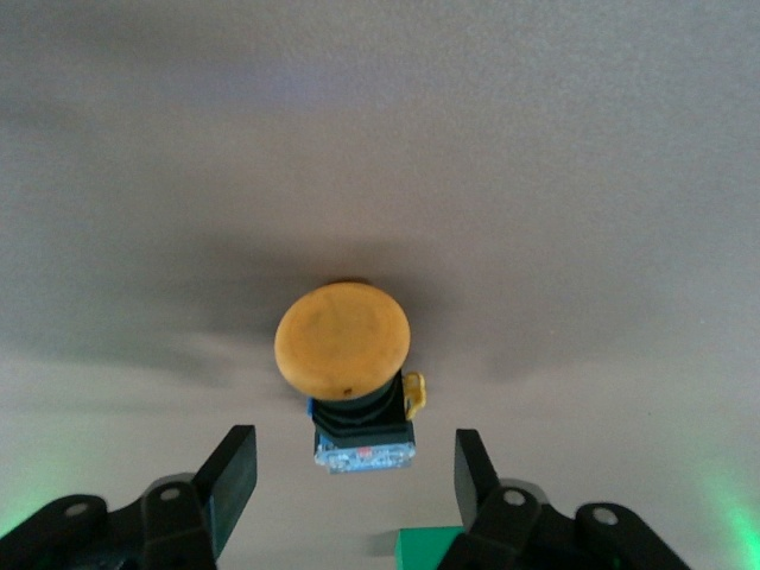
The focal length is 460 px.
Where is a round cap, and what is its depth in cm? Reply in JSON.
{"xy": [341, 339], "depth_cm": 12.5}
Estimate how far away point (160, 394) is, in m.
0.181
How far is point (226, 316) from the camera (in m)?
0.150
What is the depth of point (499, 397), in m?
0.197
